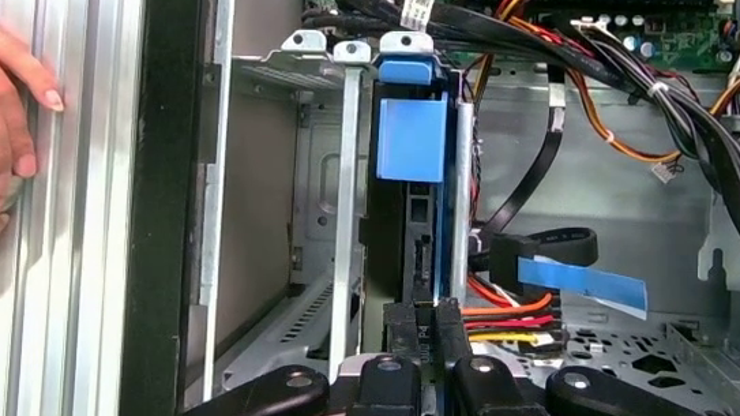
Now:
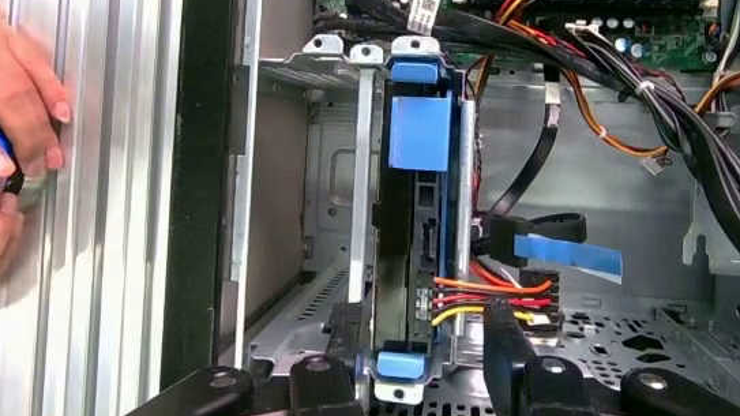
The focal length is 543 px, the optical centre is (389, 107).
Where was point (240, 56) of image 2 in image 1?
[211, 53]
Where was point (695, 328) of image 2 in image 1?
[709, 346]
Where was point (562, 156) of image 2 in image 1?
[566, 162]
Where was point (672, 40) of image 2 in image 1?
[684, 38]
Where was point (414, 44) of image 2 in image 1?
[405, 40]
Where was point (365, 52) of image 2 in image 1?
[351, 49]
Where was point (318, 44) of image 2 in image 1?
[298, 40]
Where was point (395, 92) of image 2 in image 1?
[385, 93]
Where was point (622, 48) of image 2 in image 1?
[631, 47]
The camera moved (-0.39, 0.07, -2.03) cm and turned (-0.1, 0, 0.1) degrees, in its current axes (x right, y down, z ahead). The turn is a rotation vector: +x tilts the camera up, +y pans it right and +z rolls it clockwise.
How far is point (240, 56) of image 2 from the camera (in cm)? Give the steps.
Same point in image 1: (211, 53)
Lens distortion: small
Corrected for the turn = (211, 53) rotated by (0.1, 0, -0.1) degrees = (211, 52)
Shift in x = 211 - 240 = -29 px
Pixels from centre = 211 - 389 = -178 px
Depth = (focal length × move right - pixels from centre × move ahead) / shift = (543 × (-0.39) - (-178) × (-2.03)) / (-29) = (-211.77 - 361.34) / (-29) = -573.11 / (-29) = 19.8 cm
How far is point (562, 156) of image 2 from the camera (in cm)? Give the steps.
Same point in image 1: (566, 162)
Lens distortion: small
Corrected for the turn = (566, 162) rotated by (0.1, 0, -0.1) degrees = (566, 161)
Shift in y = 161 - 156 = 5 px, too small to triangulate
Estimated depth ≈ 34.2 cm
